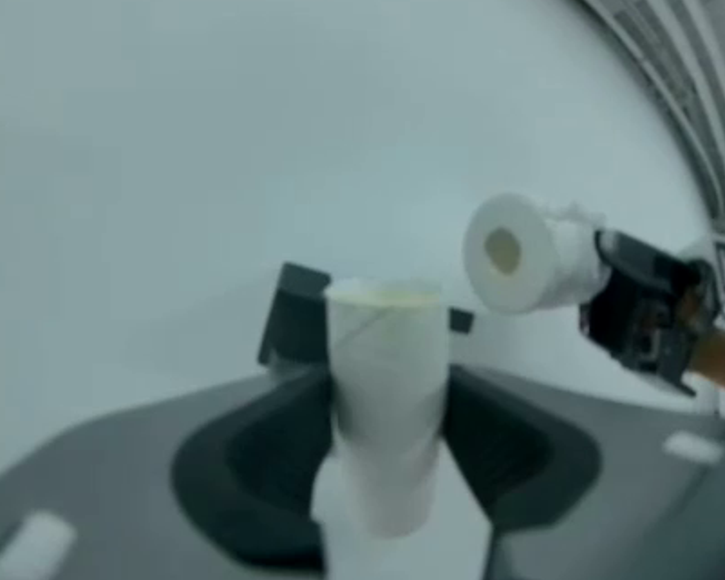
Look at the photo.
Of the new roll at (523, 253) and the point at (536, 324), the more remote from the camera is the point at (536, 324).
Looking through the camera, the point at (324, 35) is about 0.273m away.
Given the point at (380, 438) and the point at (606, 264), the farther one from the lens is the point at (606, 264).
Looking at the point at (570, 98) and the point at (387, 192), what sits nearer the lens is the point at (387, 192).
